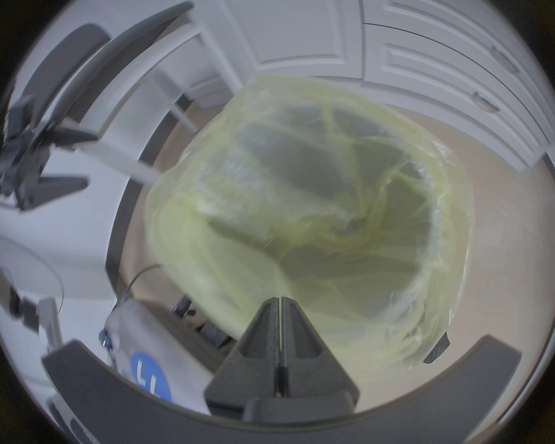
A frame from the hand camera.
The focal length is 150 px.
less depth (the point at <190, 125> vs the point at <164, 146>) = point at <190, 125>
nearer item, the point at <167, 291> vs the point at <158, 127> = point at <167, 291>
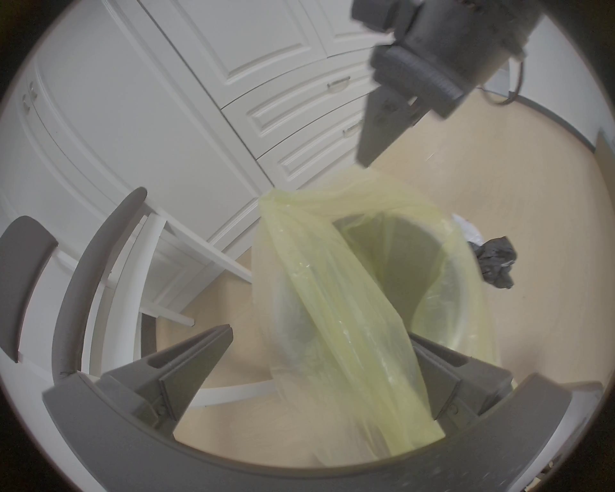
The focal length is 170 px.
less depth (the point at <210, 174> vs the point at <177, 331>) = point at <210, 174>
nearer item, the point at <303, 135> vs the point at <429, 119> = point at <303, 135>
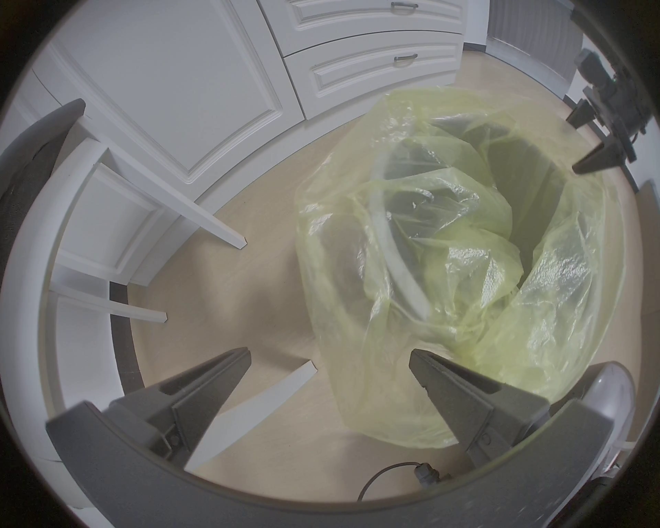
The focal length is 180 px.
less depth (the point at <174, 187> vs the point at <184, 231>) = point at <174, 187>
nearer item, the point at <329, 411> vs the point at <228, 237> = point at <329, 411>
